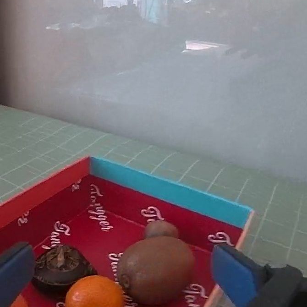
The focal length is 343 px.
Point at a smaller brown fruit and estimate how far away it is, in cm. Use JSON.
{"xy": [161, 230], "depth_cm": 27.2}
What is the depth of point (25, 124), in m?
0.546
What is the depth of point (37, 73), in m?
0.615
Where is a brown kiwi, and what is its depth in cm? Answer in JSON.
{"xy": [156, 275], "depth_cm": 22.2}
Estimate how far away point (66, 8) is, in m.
0.527
